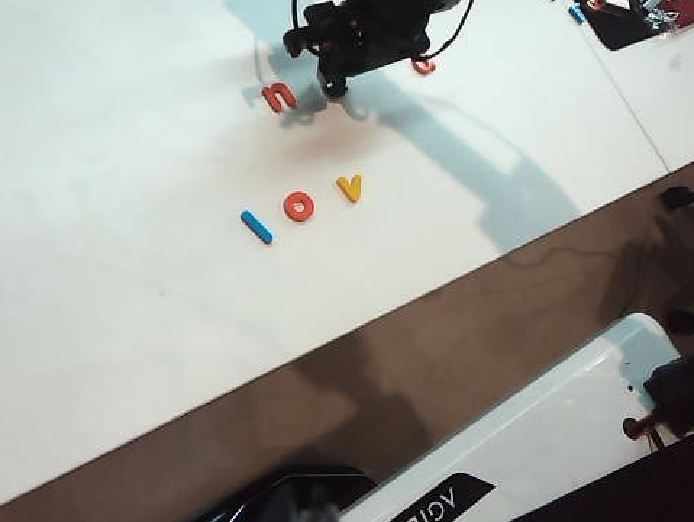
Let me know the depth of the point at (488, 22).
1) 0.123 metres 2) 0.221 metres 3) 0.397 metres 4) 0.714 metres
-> 4
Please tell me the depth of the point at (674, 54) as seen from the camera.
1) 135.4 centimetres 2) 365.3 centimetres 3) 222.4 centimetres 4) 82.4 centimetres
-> 4
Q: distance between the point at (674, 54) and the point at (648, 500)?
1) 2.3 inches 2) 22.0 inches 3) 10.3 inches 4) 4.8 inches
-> 2
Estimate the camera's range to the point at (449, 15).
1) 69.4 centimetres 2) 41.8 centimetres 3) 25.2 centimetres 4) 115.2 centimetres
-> 1
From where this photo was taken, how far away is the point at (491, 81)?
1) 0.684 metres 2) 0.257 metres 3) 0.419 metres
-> 1
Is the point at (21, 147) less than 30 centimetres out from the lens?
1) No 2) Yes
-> 1
